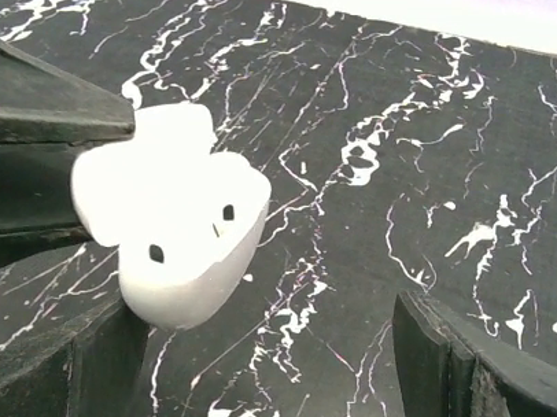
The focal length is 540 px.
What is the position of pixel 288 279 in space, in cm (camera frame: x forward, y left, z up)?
(27.7, -0.5, -3.7)

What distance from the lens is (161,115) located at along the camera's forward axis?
132mm

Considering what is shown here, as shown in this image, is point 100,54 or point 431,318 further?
point 100,54

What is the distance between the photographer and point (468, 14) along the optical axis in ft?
1.50

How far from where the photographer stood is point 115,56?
0.43 m

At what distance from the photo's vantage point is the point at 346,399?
0.759ft

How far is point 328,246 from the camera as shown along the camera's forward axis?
0.29 m

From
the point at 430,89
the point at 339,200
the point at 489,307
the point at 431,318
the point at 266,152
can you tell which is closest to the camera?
the point at 431,318

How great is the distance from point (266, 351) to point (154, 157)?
0.15 metres

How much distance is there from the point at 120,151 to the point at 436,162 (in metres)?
0.26

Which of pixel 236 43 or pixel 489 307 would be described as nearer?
pixel 489 307

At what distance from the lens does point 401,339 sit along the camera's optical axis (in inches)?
5.39

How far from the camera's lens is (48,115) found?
115mm

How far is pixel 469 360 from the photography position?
9.0cm

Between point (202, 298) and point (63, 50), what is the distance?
14.71 inches

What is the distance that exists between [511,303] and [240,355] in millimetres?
137

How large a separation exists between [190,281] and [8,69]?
6.6 centimetres

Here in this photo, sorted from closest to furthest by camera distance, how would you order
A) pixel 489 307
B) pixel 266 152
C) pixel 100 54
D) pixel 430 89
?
pixel 489 307
pixel 266 152
pixel 430 89
pixel 100 54

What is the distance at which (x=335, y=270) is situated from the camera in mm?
280

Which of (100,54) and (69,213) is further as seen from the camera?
(100,54)

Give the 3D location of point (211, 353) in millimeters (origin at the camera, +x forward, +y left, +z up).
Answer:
(248, 31, -67)

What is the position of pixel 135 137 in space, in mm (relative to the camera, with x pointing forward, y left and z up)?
(122, 32, 16)

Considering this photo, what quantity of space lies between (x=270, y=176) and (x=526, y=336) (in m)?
0.17
